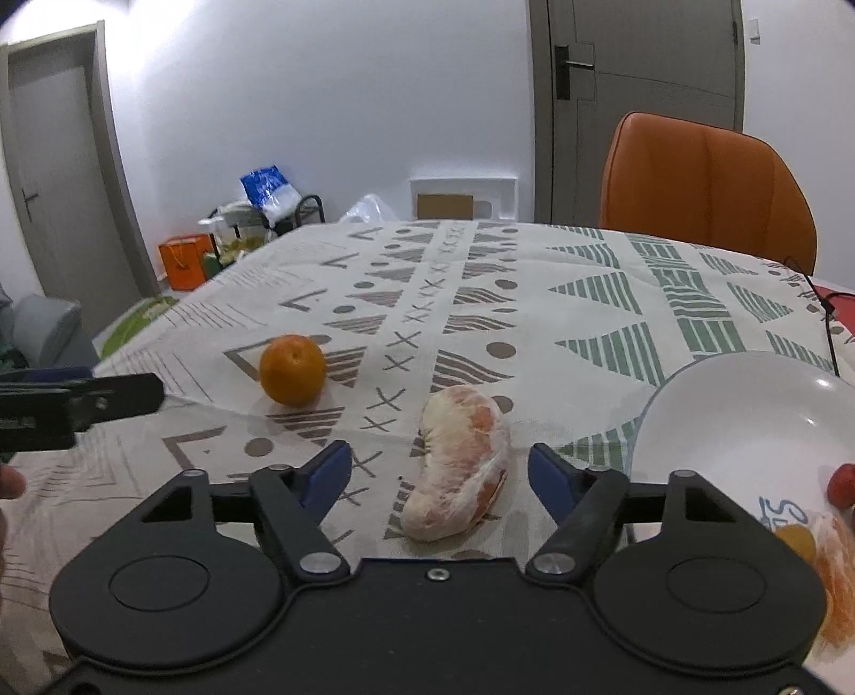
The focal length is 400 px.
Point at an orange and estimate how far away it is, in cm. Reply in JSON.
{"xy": [292, 368], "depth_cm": 21.5}
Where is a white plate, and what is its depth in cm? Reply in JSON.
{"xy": [764, 425], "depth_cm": 16.2}
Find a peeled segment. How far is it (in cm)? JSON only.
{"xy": [464, 428], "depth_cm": 18.5}
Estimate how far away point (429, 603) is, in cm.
4.9
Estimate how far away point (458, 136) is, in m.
1.463
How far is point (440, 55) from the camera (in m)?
1.271
